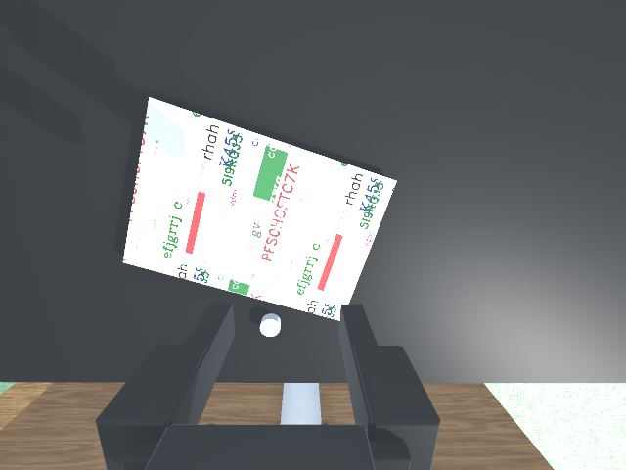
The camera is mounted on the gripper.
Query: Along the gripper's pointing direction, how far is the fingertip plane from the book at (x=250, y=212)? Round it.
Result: 11 cm
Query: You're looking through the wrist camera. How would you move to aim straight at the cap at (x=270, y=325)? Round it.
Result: 3 cm to the left and 8 cm down
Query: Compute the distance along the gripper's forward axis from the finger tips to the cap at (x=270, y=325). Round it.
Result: 11 cm
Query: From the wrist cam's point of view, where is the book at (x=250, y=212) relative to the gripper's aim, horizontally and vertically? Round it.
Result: 4 cm to the left and 4 cm up
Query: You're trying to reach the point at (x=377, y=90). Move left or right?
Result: right
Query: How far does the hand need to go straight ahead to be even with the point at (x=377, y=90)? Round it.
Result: 13 cm
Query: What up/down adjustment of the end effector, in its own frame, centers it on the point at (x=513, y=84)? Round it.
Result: 16 cm up
